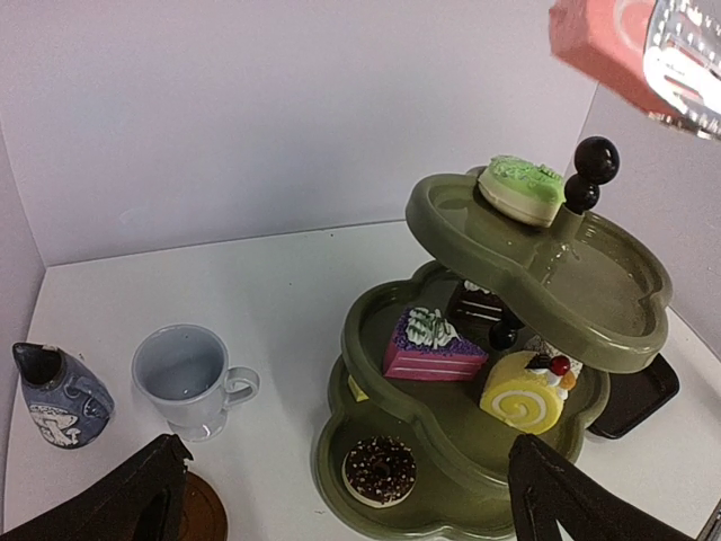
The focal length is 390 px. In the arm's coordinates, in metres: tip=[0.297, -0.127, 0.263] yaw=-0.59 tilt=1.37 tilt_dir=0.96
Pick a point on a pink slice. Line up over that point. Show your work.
Pink slice: pixel (423, 347)
Going straight down, the gripper lands: below the picture
Error right in the picture ≈ 0.062 m
Error up in the picture ≈ 0.125 m
Picture right, in the arm's axes = (cos(yaw), sin(yaw)) = (cos(-0.59), sin(-0.59)) = (0.831, -0.556)
Picture up, in the arm's axes = (-sin(yaw), cos(yaw)) = (0.556, 0.831)
Move = error right × picture right + error up × picture up = 0.062 × (0.831, -0.556) + 0.125 × (0.556, 0.831) = (0.121, 0.069) m
Goal = tip + move = (0.297, -0.127) + (0.121, 0.069) = (0.418, -0.058) m
Length of the move = √(0.121² + 0.069²) = 0.139 m
Lined up before moving (within 0.02 m)? 0.139 ≥ 0.02, so no
